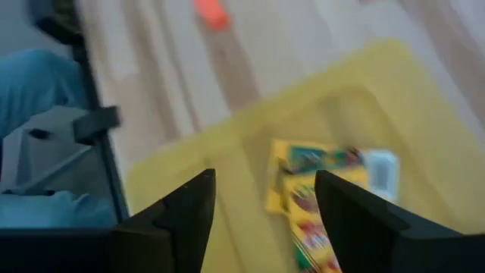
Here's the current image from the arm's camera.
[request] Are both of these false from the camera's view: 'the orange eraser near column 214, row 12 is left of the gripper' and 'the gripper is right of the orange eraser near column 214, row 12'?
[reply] no
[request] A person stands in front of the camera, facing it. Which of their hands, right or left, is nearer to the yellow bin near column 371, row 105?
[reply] left
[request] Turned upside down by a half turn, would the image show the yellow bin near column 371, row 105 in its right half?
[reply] no
